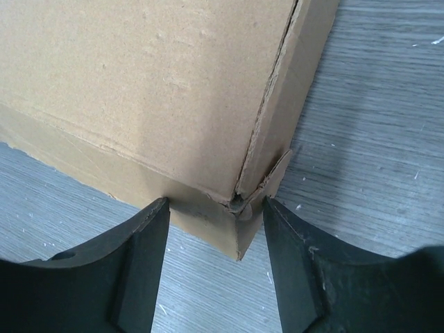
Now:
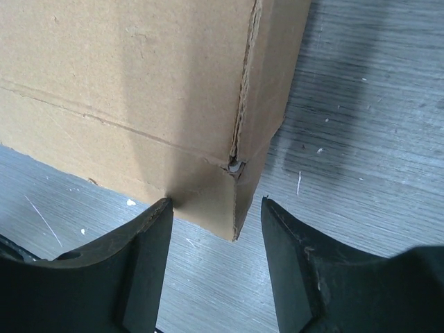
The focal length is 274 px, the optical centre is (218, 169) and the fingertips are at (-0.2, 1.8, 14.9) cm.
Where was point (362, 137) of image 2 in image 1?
[334, 195]
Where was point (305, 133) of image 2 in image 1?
[285, 190]
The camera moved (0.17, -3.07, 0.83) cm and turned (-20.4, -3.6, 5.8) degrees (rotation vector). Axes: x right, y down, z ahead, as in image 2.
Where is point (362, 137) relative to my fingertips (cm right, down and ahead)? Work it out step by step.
Same point in image 1: (334, 195)
Lens distortion: small
Corrected for the turn = (334, 195) rotated by (20.4, 3.6, -5.8) degrees = (357, 81)
Disparity in y = 81 - 137 = -56 px
Pixels from centre = 81 - 169 = -88 px
Depth = (focal length * move down - pixels from centre * move ahead) / disparity = (274 * (-3.07) - (-88) * 0.83) / (-56) = (-841.18 - (-73.04)) / (-56) = -768.14 / (-56) = 13.7 cm
Right of the camera = (x - centre x) * depth / focal length = (362 - 218) * 13.7 / 274 = 7.2 cm
Down from the camera = (y - centre y) * depth / focal length = (137 - 169) * 13.7 / 274 = -1.6 cm
Offset = (right, down, depth) - fingertips = (7.2, -1.6, 13.7) - (-0.2, 1.8, 14.9) = (7.4, -3.4, -1.2) cm
Between the fingers? no
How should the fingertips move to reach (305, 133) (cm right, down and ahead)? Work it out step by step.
Same point in image 1: (285, 190)
Lens distortion: small
Corrected for the turn = (285, 190) rotated by (20.4, 3.6, -5.8) degrees = (304, 82)
Disparity in y = 82 - 133 = -51 px
Pixels from centre = 82 - 169 = -87 px
Depth = (focal length * move down - pixels from centre * move ahead) / disparity = (274 * (-3.07) - (-87) * 0.83) / (-51) = (-841.18 - (-72.21)) / (-51) = -768.97 / (-51) = 15.1 cm
Right of the camera = (x - centre x) * depth / focal length = (305 - 218) * 15.1 / 274 = 4.8 cm
Down from the camera = (y - centre y) * depth / focal length = (133 - 169) * 15.1 / 274 = -2.0 cm
Offset = (right, down, depth) - fingertips = (4.8, -2.0, 15.1) - (-0.2, 1.8, 14.9) = (5.0, -3.8, 0.2) cm
Between the fingers? no
